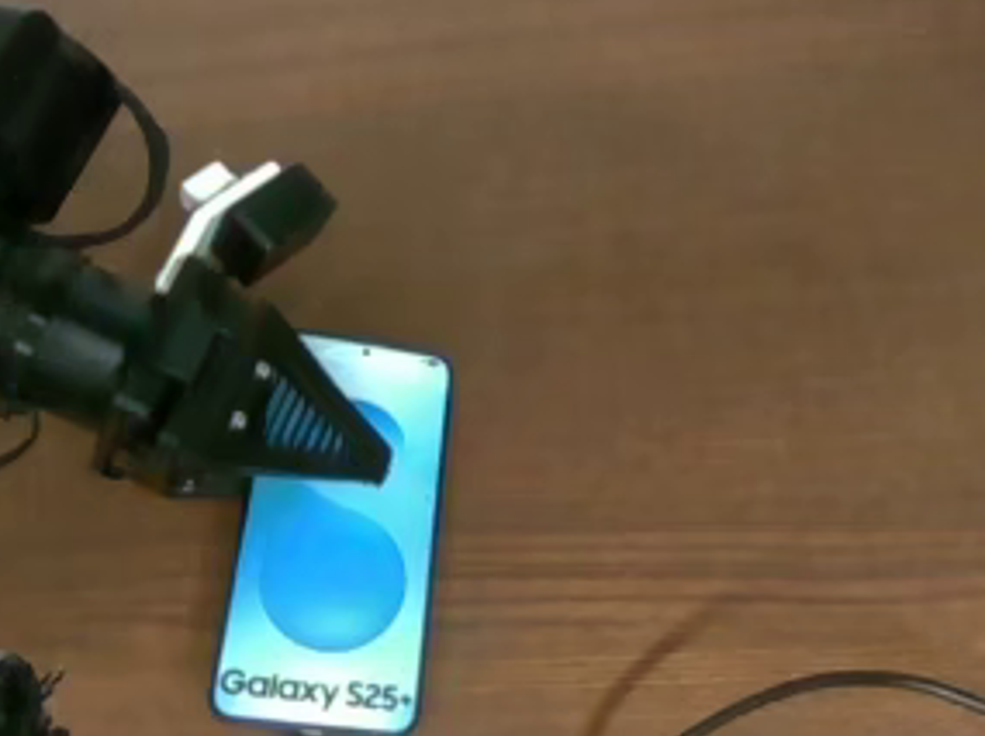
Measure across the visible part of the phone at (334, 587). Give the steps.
Real size ≈ 15.2 cm
Opposite edges: (311, 728), (375, 347)
Size in pixels = √((375 − 311)² + (728 − 347)²) = 386 px
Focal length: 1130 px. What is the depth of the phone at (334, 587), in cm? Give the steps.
Depth = focal length × real size ÷ size in pixels = 1130 × 15.2 ÷ 386 = 44.5 cm
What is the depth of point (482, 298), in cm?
51.1
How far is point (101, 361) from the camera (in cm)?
37.8
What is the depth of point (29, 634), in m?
0.454
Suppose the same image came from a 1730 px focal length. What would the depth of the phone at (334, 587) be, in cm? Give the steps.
Depth = focal length × real size ÷ size in pixels = 1730 × 15.2 ÷ 386 = 68.1 cm
